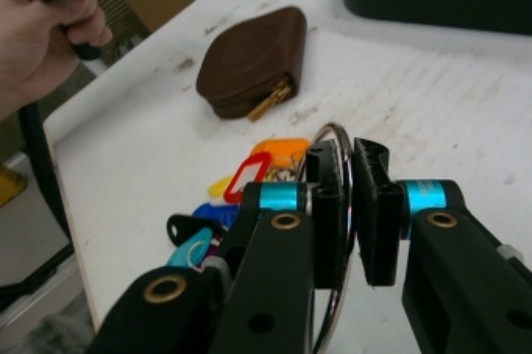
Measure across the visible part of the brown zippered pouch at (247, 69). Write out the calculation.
True size ≈ 9.6 cm
Edge pixels: (204, 96), (305, 35)
Apparent size = √((305 - 204)² + (96 - 35)²) = 118 px
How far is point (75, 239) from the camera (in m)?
0.255
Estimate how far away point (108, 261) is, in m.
0.223
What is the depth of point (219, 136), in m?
0.259
